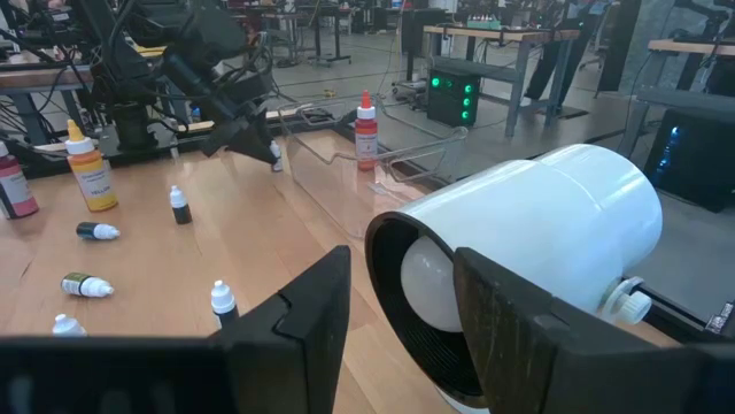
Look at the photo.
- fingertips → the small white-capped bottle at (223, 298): 0.22 m
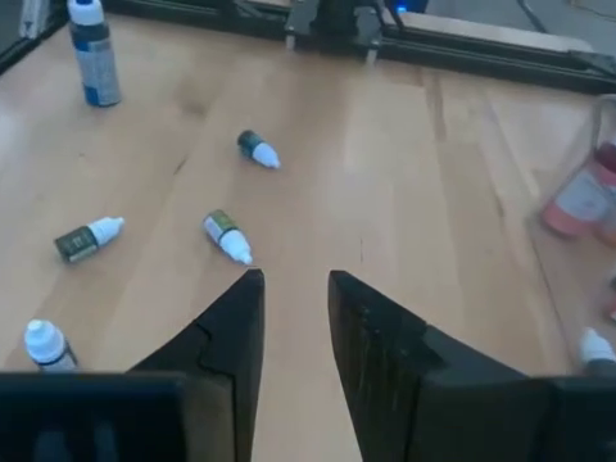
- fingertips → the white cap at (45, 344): 0.16 m
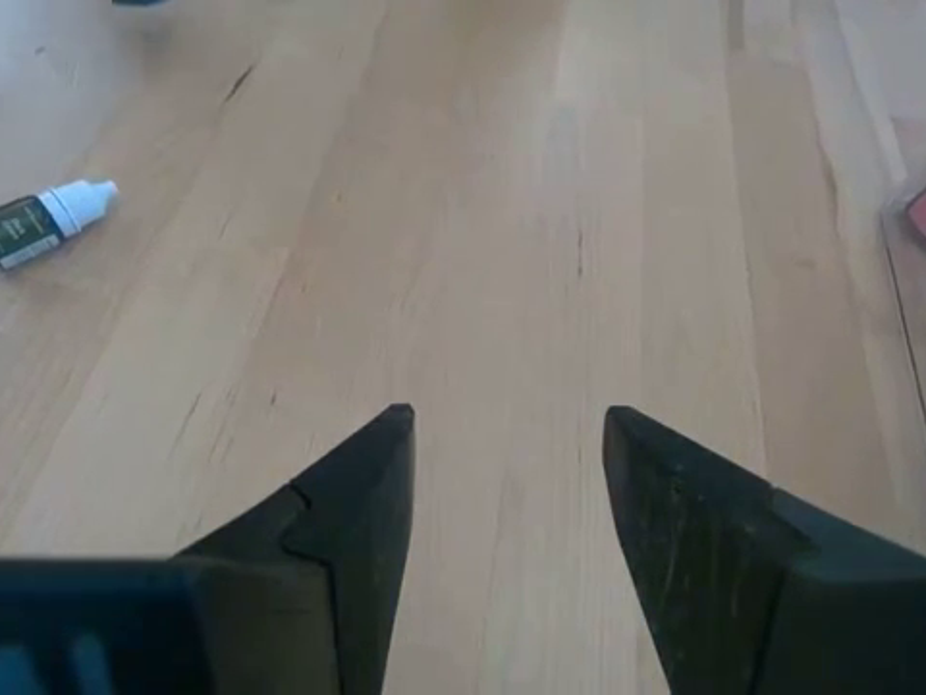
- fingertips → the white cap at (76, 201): 0.19 m
